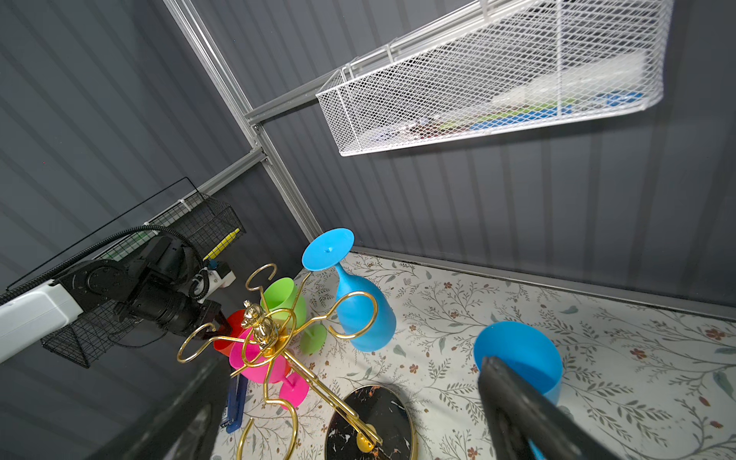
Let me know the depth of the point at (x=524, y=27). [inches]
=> Around 9.9 in
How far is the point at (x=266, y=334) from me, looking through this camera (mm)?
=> Around 271 mm
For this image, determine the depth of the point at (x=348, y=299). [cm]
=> Around 36.4 cm
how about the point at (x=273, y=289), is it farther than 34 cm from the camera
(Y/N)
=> Y
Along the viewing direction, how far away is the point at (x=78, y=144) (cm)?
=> Around 54.2 cm
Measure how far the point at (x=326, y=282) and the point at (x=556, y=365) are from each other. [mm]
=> Around 602 mm
